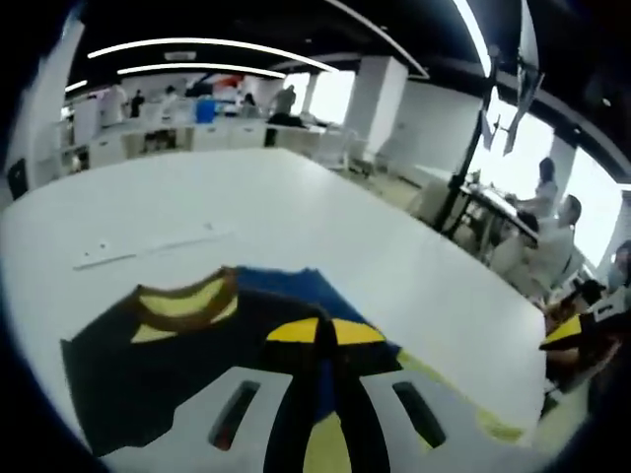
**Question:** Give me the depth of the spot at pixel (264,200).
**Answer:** around 0.4 m

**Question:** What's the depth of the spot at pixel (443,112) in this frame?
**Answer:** around 3.3 m

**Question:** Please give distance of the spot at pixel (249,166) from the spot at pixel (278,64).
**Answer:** around 6.5 m

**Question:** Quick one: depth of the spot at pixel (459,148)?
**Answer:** around 3.3 m

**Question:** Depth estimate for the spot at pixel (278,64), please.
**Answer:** around 4.8 m

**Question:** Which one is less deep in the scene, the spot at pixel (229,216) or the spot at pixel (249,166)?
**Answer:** the spot at pixel (229,216)

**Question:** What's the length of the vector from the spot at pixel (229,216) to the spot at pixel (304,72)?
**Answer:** around 6.6 m

